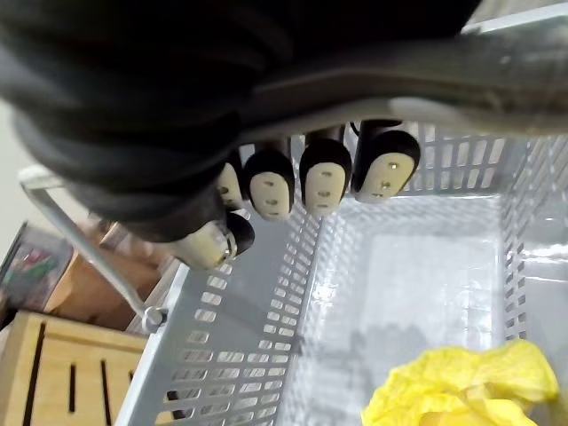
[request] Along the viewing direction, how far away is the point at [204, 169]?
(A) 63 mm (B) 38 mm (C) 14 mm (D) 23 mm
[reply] (A) 63 mm
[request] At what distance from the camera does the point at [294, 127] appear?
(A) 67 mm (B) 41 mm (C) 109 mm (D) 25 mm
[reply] (A) 67 mm
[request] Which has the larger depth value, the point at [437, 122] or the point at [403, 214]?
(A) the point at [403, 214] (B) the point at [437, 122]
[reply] (A) the point at [403, 214]
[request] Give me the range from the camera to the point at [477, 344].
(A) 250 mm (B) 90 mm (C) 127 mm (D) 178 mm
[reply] (A) 250 mm
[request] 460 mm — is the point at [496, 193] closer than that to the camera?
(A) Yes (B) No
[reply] (A) Yes
